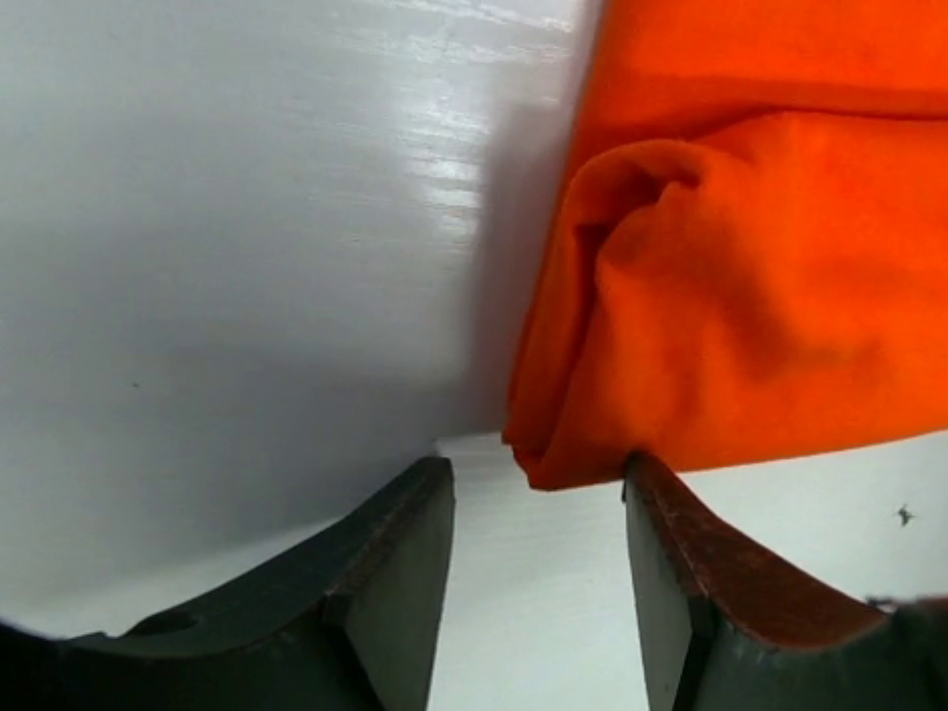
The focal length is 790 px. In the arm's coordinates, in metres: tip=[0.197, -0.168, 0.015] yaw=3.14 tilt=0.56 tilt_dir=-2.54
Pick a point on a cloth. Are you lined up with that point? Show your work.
Cloth: pixel (886, 190)
Spot straight below the gripper: (536, 467)
Gap right in the picture ≈ 0.066 m
Gap up in the picture ≈ 0.046 m
Picture right, in the arm's axes = (cos(yaw), sin(yaw)) = (cos(3.14), sin(3.14)) = (-1.000, 0.002)
Picture up, in the arm's axes = (-sin(yaw), cos(yaw)) = (-0.002, -1.000)
Move = gap right × picture right + gap up × picture up = 0.066 × (-1.000, 0.002) + 0.046 × (-0.002, -1.000) = (-0.066, -0.046) m
New position = tip + move = (0.197, -0.168) + (-0.066, -0.046) = (0.131, -0.214) m
Distance to move = √((-0.066)² + (-0.046)²) = 0.080 m
Lined up (within 0.02 m)? 0.080 ≥ 0.02, so no
